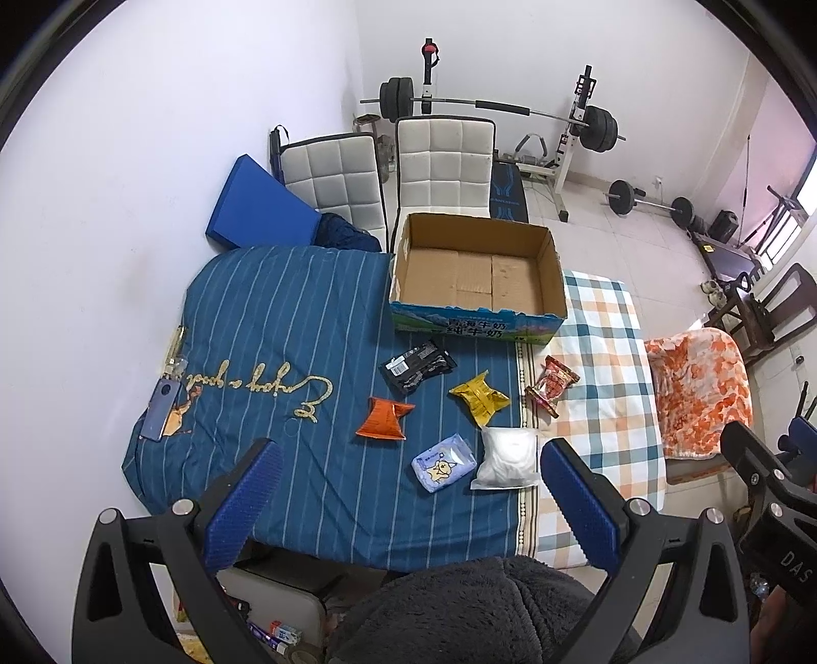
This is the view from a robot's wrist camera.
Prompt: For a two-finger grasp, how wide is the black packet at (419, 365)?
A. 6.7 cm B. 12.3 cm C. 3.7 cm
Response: A

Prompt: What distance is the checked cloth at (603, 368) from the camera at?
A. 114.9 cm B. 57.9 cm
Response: B

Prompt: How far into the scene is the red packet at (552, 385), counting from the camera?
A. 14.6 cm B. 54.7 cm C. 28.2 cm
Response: B

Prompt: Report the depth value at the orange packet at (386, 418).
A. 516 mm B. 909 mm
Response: A

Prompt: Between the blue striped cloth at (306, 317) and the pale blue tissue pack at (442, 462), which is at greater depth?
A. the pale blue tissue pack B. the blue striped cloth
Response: B

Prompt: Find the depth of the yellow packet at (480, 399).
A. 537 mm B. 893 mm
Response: A

